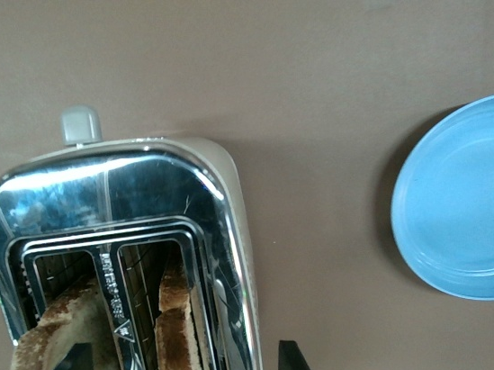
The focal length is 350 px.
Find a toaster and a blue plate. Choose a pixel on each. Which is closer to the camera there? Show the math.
Toaster: pixel (99, 207), depth: about 19.0 cm
Blue plate: pixel (443, 200), depth: about 34.4 cm
Comparison: 19.0 < 34.4
Closer to the camera: toaster
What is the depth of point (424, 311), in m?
0.38
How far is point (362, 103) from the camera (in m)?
0.34
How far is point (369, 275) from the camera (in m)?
0.38
